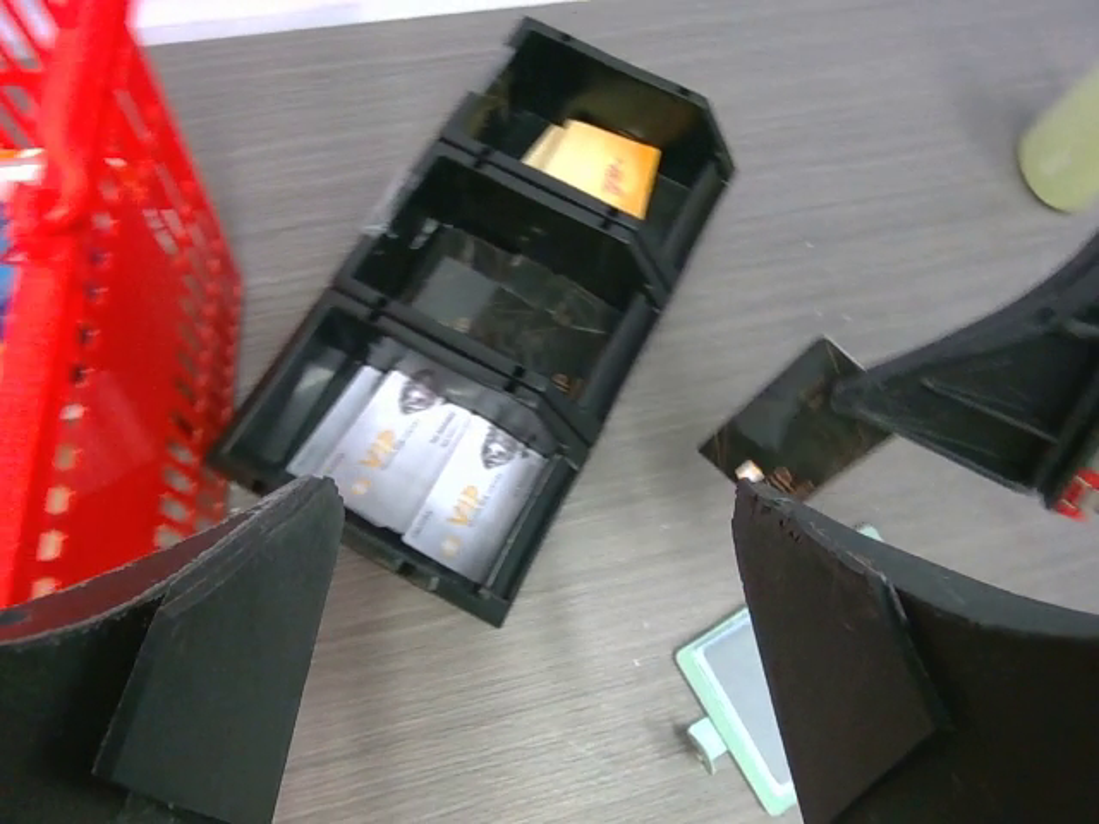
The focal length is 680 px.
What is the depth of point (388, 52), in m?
0.540
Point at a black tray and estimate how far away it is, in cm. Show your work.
Pixel: (558, 78)
Edges: (501, 71), (713, 210)
Apparent size = sqrt((713 - 501)^2 + (210 - 71)^2) = 254 px
Actual size: about 17.4 cm
Depth = focal length * actual size / apparent size = 680 * 17.4 / 254 = 46.6 cm
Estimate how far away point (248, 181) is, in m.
0.494
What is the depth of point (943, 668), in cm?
7.2
